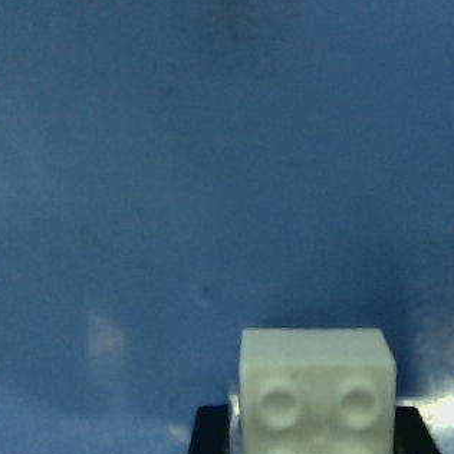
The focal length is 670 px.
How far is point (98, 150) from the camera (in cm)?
15.6
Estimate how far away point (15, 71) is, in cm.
15.3
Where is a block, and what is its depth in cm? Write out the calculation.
Position in the image: (318, 388)
Edge pixels: (242, 415), (392, 415)
Size in pixels = 392 − 242 = 150 px
Real size ≈ 3.2 cm
Depth = focal length × real size / size in pixels = 670 × 3.2 / 150 = 14.3 cm
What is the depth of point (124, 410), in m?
0.162
